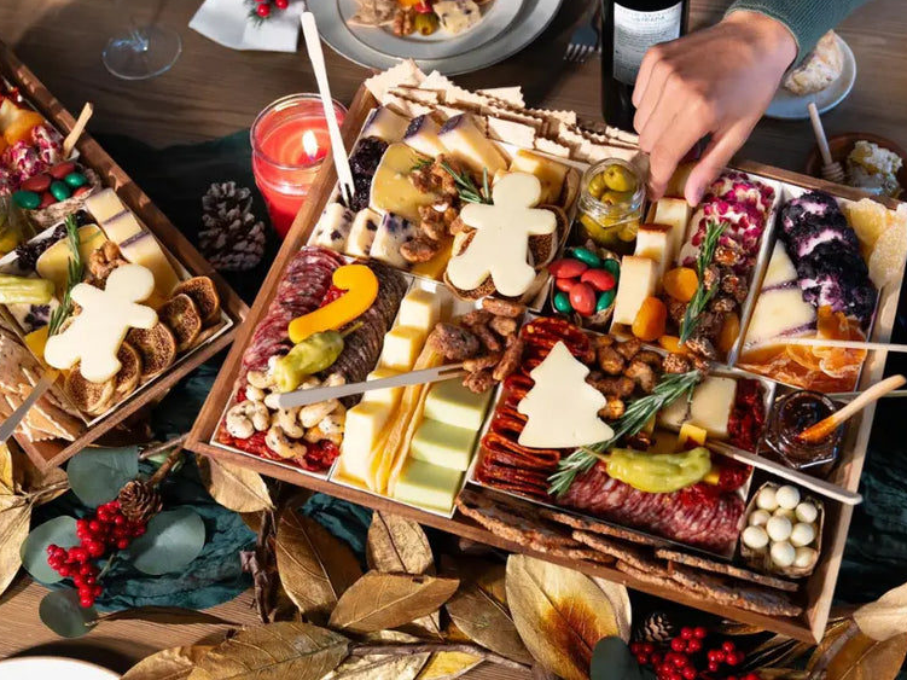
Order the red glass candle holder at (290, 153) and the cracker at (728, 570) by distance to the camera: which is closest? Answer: the cracker
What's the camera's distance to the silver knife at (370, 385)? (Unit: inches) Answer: 33.0 inches
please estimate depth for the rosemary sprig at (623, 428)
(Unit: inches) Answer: 33.4 inches
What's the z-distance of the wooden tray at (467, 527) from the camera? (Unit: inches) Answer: 32.7 inches
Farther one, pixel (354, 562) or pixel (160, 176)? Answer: pixel (160, 176)
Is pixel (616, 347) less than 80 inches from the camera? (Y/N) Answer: Y
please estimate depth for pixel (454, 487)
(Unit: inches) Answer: 33.2 inches
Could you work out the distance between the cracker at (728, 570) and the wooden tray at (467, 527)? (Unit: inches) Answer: 6.8 inches
